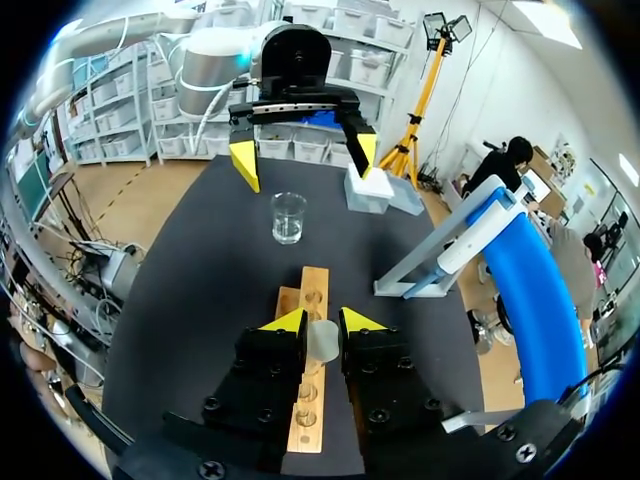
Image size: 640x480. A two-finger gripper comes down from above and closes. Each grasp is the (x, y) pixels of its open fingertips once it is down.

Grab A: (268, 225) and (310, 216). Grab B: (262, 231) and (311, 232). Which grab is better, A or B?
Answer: A

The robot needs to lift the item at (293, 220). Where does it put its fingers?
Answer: [[266, 214], [309, 217]]

